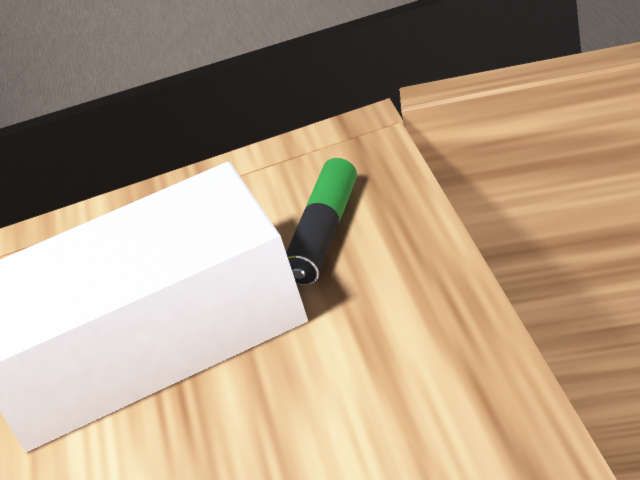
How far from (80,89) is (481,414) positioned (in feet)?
10.885

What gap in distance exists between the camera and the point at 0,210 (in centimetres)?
131.7

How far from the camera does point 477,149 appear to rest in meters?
0.367

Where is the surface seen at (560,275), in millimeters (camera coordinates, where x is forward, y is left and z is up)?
(401, -87, -13)

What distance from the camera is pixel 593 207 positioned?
381 millimetres

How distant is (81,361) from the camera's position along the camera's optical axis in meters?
0.268

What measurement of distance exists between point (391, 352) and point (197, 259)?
0.053 metres

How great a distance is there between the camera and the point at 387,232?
0.311m

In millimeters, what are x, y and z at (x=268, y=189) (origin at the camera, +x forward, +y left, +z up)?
(340, 16, 15)

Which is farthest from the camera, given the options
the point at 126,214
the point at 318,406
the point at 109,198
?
the point at 109,198

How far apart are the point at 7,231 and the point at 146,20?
3.463 meters

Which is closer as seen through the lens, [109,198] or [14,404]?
[14,404]

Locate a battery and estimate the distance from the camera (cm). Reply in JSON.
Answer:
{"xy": [320, 220], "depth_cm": 30.6}

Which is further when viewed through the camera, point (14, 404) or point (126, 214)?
point (126, 214)

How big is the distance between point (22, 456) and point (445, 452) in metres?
0.106

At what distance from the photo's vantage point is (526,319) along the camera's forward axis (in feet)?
1.361

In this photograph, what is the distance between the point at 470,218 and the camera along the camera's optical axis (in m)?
0.385

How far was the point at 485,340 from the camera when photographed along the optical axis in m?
0.270
